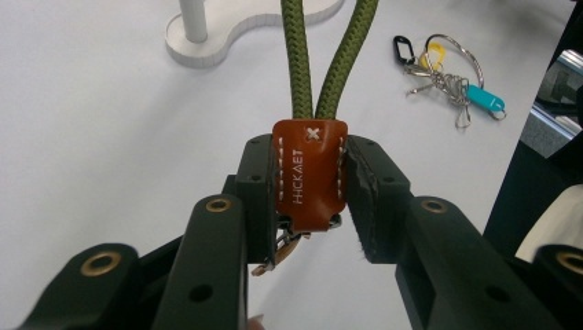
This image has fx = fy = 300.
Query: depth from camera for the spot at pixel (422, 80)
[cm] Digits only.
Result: 33.2
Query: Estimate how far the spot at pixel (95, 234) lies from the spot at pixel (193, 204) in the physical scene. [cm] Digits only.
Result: 7.2
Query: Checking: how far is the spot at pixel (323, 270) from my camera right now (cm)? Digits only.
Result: 24.0
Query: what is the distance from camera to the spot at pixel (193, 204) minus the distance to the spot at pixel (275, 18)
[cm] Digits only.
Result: -7.3
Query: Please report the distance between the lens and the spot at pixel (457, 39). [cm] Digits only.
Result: 36.6
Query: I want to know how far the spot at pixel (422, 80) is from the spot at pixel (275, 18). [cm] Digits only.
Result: 17.5
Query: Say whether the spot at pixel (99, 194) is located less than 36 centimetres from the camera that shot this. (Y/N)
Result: Y
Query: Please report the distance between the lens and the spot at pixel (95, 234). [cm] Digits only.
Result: 21.8
